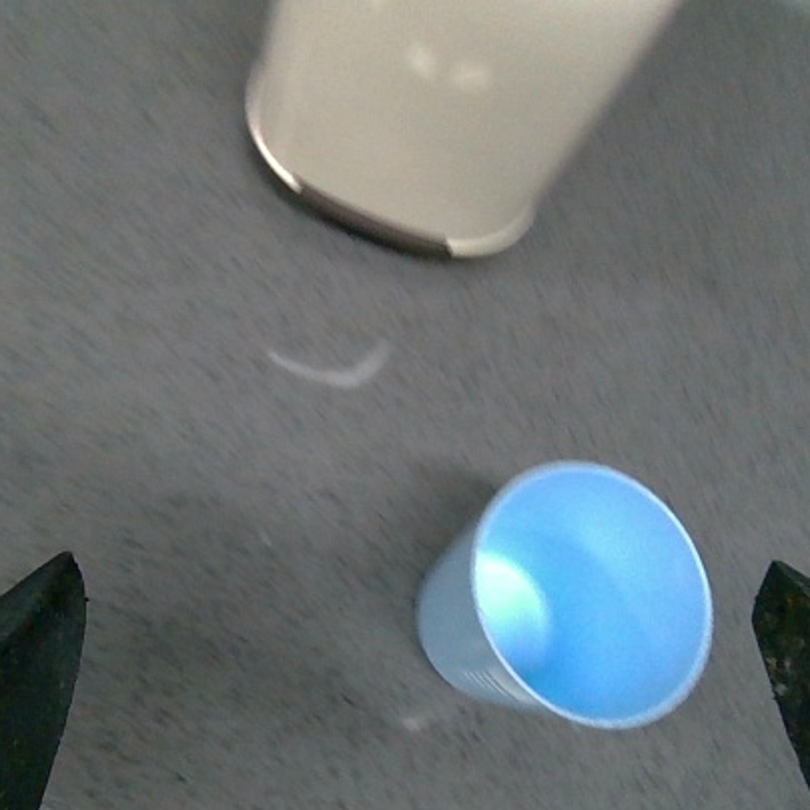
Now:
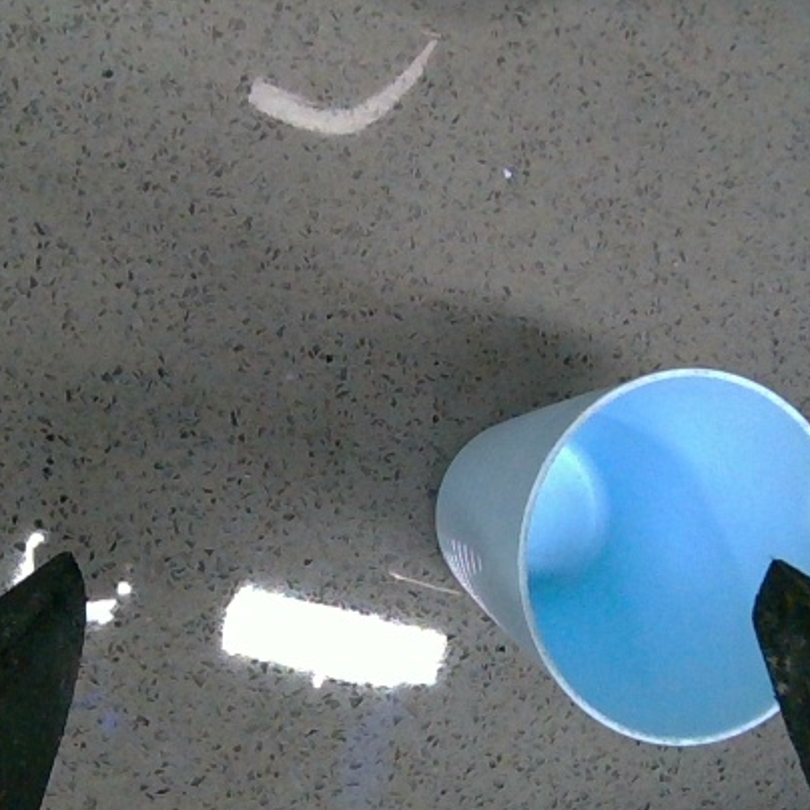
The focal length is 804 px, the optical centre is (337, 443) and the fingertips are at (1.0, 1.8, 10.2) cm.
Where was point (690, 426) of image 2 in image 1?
[583, 522]
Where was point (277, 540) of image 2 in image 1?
[296, 632]
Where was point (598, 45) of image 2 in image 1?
[520, 303]
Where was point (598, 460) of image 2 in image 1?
[533, 573]
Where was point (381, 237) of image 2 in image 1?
[375, 420]
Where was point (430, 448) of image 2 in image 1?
[411, 568]
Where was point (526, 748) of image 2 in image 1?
out of view
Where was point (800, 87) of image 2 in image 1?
[662, 334]
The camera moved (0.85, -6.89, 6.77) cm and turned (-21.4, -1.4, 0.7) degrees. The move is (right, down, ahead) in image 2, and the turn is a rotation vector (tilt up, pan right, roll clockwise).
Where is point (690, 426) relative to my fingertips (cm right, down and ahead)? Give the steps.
Match in image 1: (583, 522)
Lens distortion: small
Without the rotation = (583, 522) rotated by (21.4, 1.4, -0.7) degrees = (613, 212)
Disparity in y = 212 - 426 = -214 px
Pixels from centre = 212 - 443 = -231 px
Depth = (focal length · move down - pixels from centre · move ahead) / disparity = (804 · (-6.89) - (-231) · 6.77) / (-214) = (-5539.56 - (-1563.87)) / (-214) = -3975.69 / (-214) = 18.6 cm
Right of the camera = (x - centre x) · depth / focal length = (690 - 337) · 18.6 / 804 = 8.2 cm
Down from the camera = (y - centre y) · depth / focal length = (426 - 443) · 18.6 / 804 = -0.4 cm
From the fingertips = (right, down, depth) - fingertips = (8.2, -0.4, 18.6) - (1.0, 1.8, 10.2) = (7.2, -2.2, 8.4) cm
Between the fingers? no
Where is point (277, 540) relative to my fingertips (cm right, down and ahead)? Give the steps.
Match in image 1: (296, 632)
Lens distortion: small
Without the rotation = (296, 632) rotated by (21.4, 1.4, -0.7) degrees = (317, 328)
Disparity in y = 328 - 540 = -212 px
Pixels from centre = 328 - 443 = -115 px
Depth = (focal length · move down - pixels from centre · move ahead) / disparity = (804 · (-6.89) - (-115) · 6.77) / (-212) = (-5539.56 - (-778.55)) / (-212) = -4761.01 / (-212) = 22.5 cm
Right of the camera = (x - centre x) · depth / focal length = (277 - 337) · 22.5 / 804 = -1.7 cm
Down from the camera = (y - centre y) · depth / focal length = (540 - 443) · 22.5 / 804 = 2.7 cm
From the fingertips = (right, down, depth) - fingertips = (-1.7, 2.7, 22.5) - (1.0, 1.8, 10.2) = (-2.7, 0.9, 12.3) cm
Between the fingers? no
